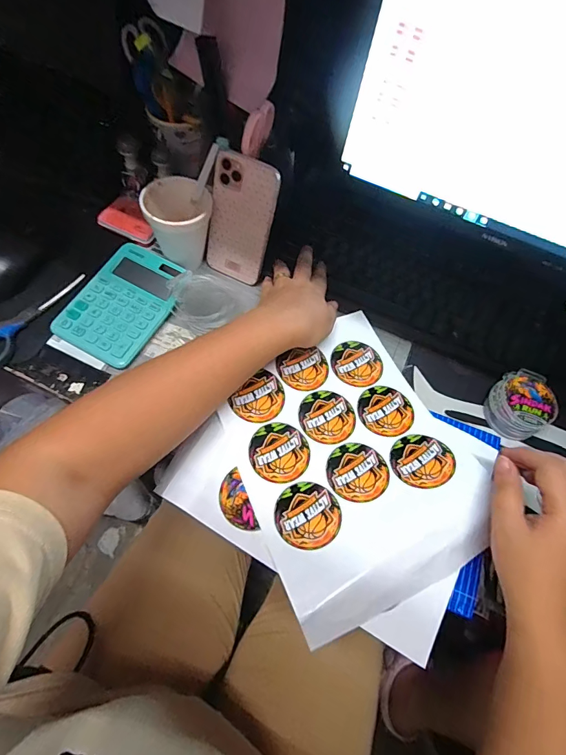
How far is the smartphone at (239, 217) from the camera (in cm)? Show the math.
Edges: (254, 158), (229, 278)
True span across the line of sight ≈ 14.3 cm
Span in pixels = √((254 − 229)² + (278 − 158)²) = 123 px
Focal length ≈ 400 px
Depth = focal length × true span / span in pixels = 400 × 14.3 / 123 = 46.5 cm
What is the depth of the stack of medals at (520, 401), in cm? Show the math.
Edges: (483, 405), (558, 405)
True span across the line of sight ≈ 8.6 cm
Span in pixels = 558 − 483 = 75 px
Depth = focal length × true span / span in pixels = 400 × 8.6 / 75 = 45.9 cm
